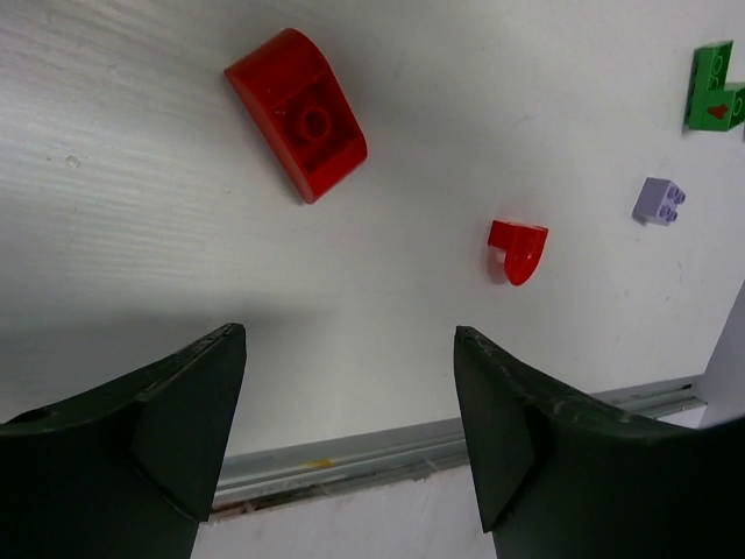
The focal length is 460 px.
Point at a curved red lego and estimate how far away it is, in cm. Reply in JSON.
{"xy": [297, 113], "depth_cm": 17.4}
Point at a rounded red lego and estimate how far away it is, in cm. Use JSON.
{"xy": [515, 249], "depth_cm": 28.3}
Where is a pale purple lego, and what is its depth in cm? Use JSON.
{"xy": [658, 198], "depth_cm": 37.2}
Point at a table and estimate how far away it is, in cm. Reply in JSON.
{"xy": [141, 233], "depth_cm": 17.5}
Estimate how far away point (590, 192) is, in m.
0.339
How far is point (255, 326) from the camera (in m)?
0.216
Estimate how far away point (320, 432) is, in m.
0.262
